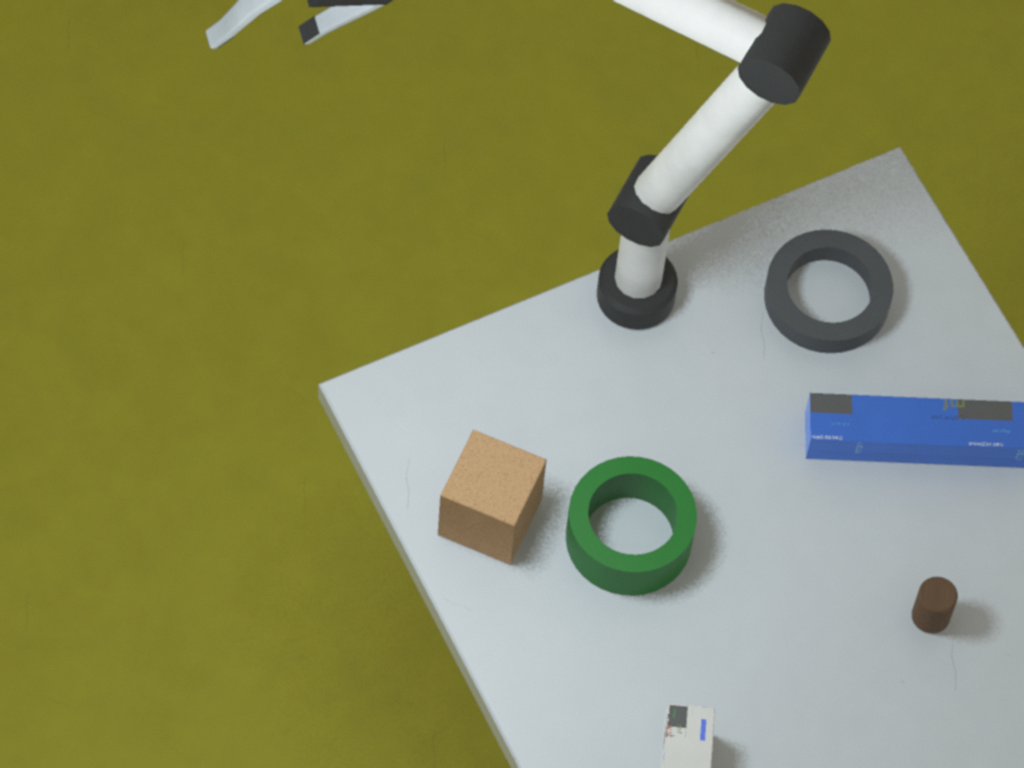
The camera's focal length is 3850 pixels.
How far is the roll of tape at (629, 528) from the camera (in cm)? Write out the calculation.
True size ≈ 11.7 cm
Endpoints: (617, 593), (643, 458)
Size in the image = √((643 - 617)² + (593 - 458)²) = 137 px
Distance = focal length × true size / size in the image = 3850 × 11.7 / 137 = 328.8 cm
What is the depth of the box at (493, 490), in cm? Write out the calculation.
True size ≈ 9.9 cm
Endpoints: (470, 547), (512, 445)
Size in the image = √((512 - 470)² + (547 - 445)²) = 110 px
Distance = focal length × true size / size in the image = 3850 × 9.9 / 110 = 346.5 cm
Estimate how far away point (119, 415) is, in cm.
428.2
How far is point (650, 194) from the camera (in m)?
3.205
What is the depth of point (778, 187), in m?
4.458
